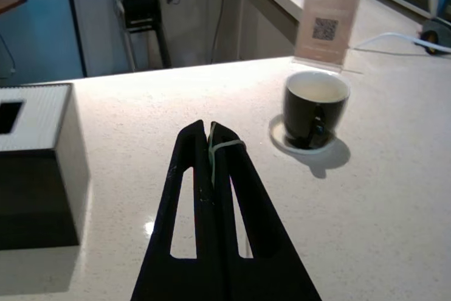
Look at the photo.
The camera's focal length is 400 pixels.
| length of the cup | 12.1 cm |
| true width of the cup | 8.1 cm |
| depth at the cup | 54.6 cm |
